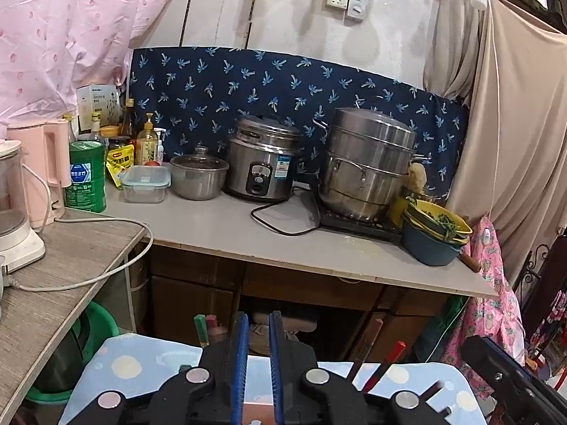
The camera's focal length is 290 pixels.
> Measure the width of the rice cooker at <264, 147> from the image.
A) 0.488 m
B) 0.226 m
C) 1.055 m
B
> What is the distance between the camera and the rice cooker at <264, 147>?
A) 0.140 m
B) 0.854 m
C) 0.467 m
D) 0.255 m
B
